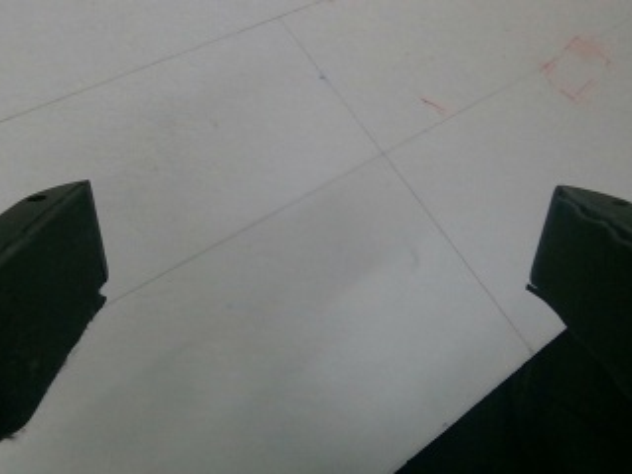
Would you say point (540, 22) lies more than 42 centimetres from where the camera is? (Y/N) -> N
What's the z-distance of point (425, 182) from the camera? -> 20.3 centimetres
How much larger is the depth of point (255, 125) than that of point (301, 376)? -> 3.5 centimetres
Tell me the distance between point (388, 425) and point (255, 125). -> 13.7 centimetres
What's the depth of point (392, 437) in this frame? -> 15.9 centimetres
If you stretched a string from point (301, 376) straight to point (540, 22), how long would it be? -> 24.4 centimetres
